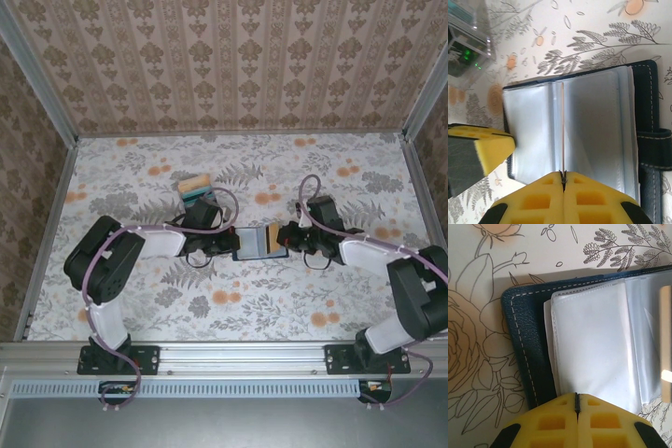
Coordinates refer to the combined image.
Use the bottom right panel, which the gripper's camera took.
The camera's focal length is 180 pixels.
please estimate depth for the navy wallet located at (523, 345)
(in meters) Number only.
0.077
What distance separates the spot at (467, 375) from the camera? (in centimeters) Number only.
7.2
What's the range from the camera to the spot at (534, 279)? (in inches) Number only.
3.3
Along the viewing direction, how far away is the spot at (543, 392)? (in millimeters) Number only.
84
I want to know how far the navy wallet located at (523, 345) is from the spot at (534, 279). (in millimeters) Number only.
31
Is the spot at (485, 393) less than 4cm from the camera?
nope
